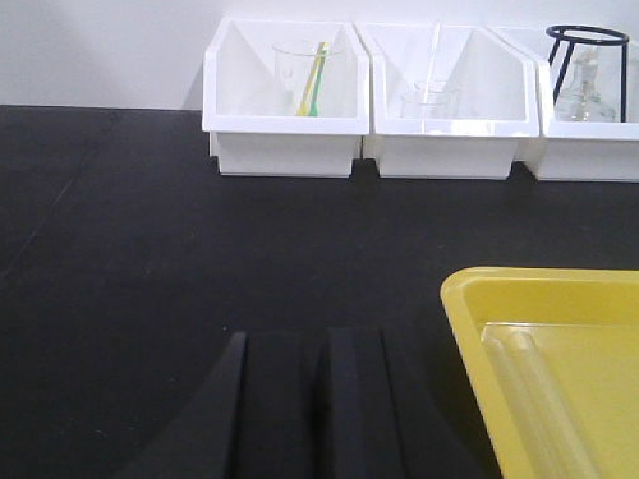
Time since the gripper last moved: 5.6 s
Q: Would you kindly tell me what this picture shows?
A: It shows a black table with white bins at the back, a yellow tray at the right, and the dark fingers of a gripper at the bottom.
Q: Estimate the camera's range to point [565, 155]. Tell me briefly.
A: 61.8cm, roughly.
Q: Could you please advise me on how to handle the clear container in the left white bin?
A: Grip it gently by its sides and keep it upright so the thin items in it don't fall out.
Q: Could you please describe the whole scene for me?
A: A dark tabletop fills most of the view, with a row of white open-fronted bins along its back edge holding clear containers and a few other items. A yellow tray sits at the lower right, and dark gripper fingers reach in from the bottom.
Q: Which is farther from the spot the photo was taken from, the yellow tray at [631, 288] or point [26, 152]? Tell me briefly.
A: Point [26, 152], I'd say.
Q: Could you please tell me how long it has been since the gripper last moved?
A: 5.6 seconds
